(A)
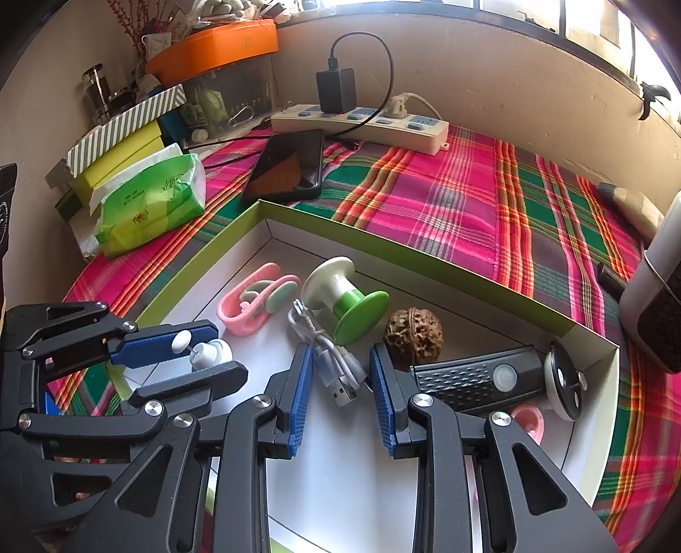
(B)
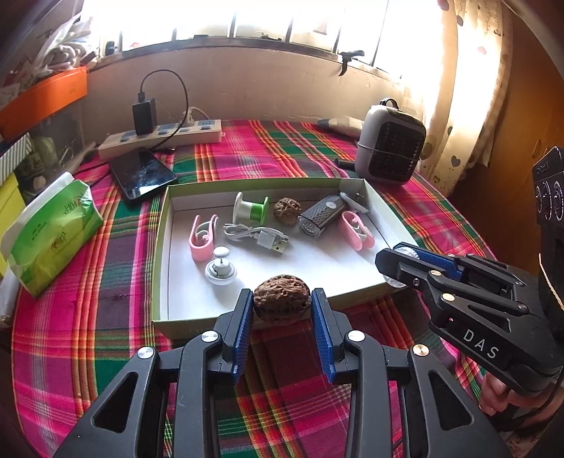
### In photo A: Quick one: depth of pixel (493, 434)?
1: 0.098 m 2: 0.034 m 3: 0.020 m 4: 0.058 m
4: 0.058 m

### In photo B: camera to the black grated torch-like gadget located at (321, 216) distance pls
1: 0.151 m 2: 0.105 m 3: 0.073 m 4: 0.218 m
4: 0.218 m

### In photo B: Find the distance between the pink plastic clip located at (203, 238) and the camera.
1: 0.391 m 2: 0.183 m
2: 0.183 m

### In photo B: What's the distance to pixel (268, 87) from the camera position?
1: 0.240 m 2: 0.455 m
2: 0.455 m

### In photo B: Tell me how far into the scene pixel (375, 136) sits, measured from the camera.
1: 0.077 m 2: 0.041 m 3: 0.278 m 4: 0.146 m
3: 0.278 m

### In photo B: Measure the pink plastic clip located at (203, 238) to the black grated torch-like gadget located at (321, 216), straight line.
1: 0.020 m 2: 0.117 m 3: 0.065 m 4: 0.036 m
2: 0.117 m

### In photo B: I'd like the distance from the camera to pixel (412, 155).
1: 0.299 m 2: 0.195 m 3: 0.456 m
1: 0.299 m

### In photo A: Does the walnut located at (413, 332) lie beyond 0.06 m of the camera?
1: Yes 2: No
1: Yes

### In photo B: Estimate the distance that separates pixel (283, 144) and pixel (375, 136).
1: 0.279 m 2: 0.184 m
2: 0.184 m

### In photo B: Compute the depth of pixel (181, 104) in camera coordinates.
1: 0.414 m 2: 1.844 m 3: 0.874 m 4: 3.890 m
1: 0.414 m

